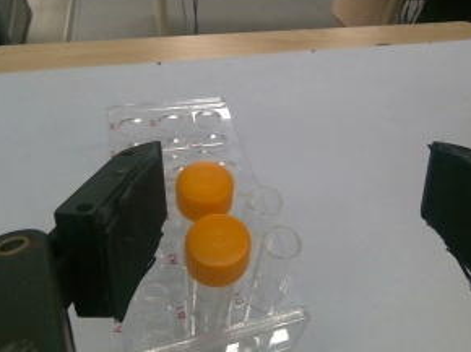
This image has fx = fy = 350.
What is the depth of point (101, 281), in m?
0.067
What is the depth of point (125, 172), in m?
0.079
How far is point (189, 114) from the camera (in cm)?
23.4
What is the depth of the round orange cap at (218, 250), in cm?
10.7
